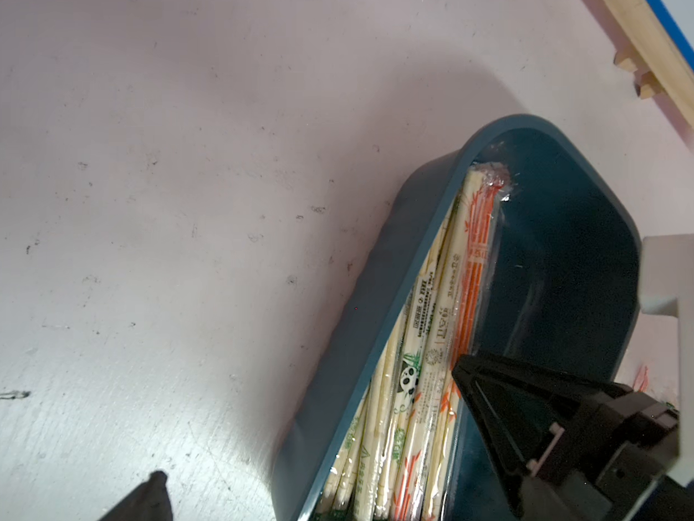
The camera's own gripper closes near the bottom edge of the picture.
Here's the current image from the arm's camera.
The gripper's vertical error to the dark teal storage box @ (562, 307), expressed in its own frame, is 3 cm down.
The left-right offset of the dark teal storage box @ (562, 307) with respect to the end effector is 15 cm to the right.
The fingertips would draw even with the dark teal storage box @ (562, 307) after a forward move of 16 cm.
